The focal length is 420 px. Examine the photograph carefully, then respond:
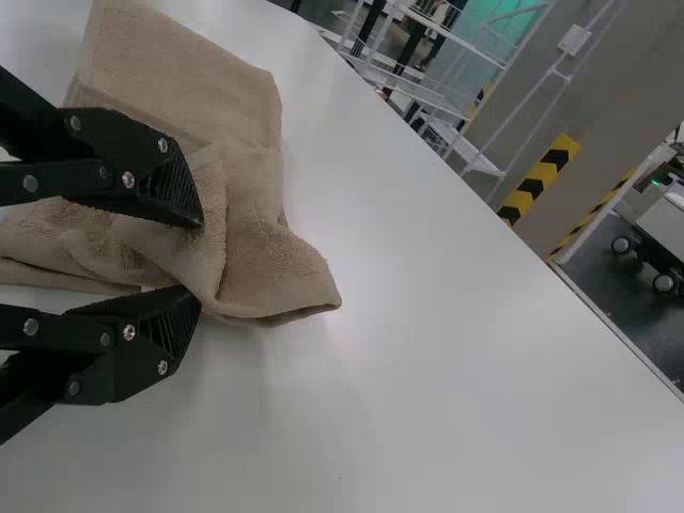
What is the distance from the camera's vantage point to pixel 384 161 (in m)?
0.56

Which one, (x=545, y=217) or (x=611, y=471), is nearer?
(x=611, y=471)

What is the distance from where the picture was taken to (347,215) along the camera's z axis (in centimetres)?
40.7

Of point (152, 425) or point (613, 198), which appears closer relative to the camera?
point (152, 425)

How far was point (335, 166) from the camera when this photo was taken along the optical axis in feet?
1.58

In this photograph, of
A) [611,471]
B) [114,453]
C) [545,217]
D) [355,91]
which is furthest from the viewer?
[545,217]

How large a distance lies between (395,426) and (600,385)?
0.807ft

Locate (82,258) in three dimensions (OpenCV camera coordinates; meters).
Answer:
(-0.133, 0.002, 0.210)

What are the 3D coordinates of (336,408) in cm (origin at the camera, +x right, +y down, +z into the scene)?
(-0.6, 8.6, 23.3)

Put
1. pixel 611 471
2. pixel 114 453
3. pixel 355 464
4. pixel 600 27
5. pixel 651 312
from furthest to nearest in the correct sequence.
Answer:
1. pixel 651 312
2. pixel 600 27
3. pixel 611 471
4. pixel 355 464
5. pixel 114 453

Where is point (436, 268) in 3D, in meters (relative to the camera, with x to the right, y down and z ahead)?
(0.087, 0.014, 0.408)

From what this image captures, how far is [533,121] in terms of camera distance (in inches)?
88.35

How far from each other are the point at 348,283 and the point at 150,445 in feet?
0.59

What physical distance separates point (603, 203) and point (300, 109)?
2.76 m

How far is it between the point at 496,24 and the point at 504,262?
2345 mm

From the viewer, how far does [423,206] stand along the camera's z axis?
509mm

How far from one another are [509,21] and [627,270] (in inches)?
107.58

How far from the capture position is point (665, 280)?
3749mm

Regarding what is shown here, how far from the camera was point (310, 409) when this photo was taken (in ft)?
0.74

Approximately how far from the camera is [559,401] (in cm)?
33.2

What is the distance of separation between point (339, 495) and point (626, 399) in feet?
1.06

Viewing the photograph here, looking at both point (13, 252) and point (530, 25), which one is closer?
point (13, 252)

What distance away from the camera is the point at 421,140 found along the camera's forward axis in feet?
2.37
